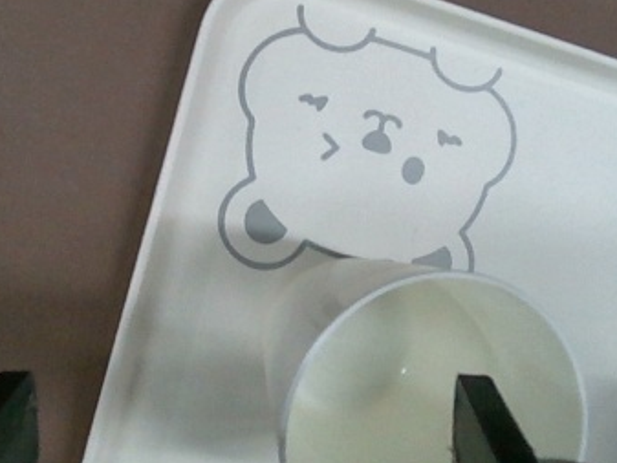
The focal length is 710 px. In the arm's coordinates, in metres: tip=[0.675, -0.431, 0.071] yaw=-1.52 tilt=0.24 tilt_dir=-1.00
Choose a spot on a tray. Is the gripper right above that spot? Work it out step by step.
Tray: at (363, 118)
Spot straight below the gripper: (213, 339)
Error right in the image ≈ 0.053 m
Error up in the image ≈ 0.073 m
Image right, in the arm's axes = (cos(yaw), sin(yaw)) = (cos(-1.52), sin(-1.52)) = (0.051, -0.999)
Image up, in the arm's axes = (-sin(yaw), cos(yaw)) = (0.999, 0.051)
Move = error right * image right + error up * image up = 0.053 * (0.051, -0.999) + 0.073 * (0.999, 0.051) = (0.076, -0.049) m
Goal = tip + move = (0.675, -0.431) + (0.076, -0.049) = (0.751, -0.480) m
Length of the move = sqrt(0.076^2 + (-0.049)^2) = 0.090 m
Lined up (within 0.02 m)? 0.090 >= 0.02, so no
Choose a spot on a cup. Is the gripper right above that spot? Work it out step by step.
Cup: at (370, 339)
Spot straight below the gripper: (213, 339)
Error right in the image ≈ 0.054 m
Error up in the image ≈ -0.003 m
Image right, in the arm's axes = (cos(yaw), sin(yaw)) = (cos(-1.52), sin(-1.52)) = (0.051, -0.999)
Image up, in the arm's axes = (-sin(yaw), cos(yaw)) = (0.999, 0.051)
Move = error right * image right + error up * image up = 0.054 * (0.051, -0.999) + (-0.003) * (0.999, 0.051) = (0.000, -0.054) m
Goal = tip + move = (0.675, -0.431) + (0.000, -0.054) = (0.675, -0.485) m
Length of the move = sqrt(0.000^2 + (-0.054)^2) = 0.054 m
Lined up (within 0.02 m)? 0.054 >= 0.02, so no
